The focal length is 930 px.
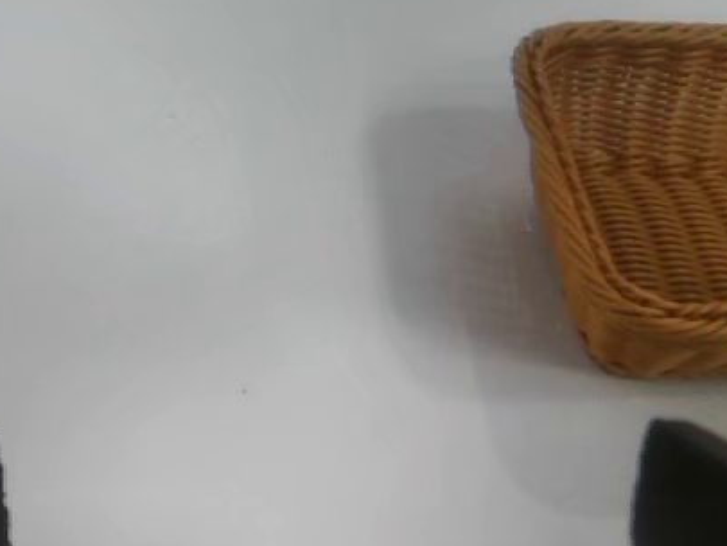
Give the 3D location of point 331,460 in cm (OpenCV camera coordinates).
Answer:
(-1.4, 8.2, 40.5)

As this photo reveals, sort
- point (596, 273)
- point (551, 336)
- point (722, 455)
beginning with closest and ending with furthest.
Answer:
point (722, 455)
point (596, 273)
point (551, 336)

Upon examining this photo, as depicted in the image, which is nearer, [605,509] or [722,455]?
[722,455]

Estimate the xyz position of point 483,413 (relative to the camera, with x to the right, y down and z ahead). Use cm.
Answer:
(5.5, 6.5, 42.8)

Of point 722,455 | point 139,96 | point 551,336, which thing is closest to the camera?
point 722,455

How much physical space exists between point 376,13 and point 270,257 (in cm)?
22.7

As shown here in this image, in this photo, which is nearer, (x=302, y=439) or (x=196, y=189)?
(x=302, y=439)

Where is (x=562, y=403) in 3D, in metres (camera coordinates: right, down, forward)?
(0.093, 0.061, 0.435)

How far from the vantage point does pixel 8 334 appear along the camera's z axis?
43.1cm

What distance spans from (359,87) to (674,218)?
200mm

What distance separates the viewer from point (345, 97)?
565 millimetres

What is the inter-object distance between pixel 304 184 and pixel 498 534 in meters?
0.221

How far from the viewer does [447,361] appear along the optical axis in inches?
17.54

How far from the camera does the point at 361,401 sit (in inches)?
16.79

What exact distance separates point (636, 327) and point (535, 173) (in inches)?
4.40

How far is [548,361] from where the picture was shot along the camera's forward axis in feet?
1.479

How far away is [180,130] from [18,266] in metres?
0.127

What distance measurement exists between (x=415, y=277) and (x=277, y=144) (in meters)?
0.121

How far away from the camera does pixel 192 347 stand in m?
0.437

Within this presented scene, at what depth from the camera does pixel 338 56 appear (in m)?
0.590

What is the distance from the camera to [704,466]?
10.6cm

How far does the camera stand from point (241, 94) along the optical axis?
55.9 centimetres

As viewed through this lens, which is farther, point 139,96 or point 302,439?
point 139,96
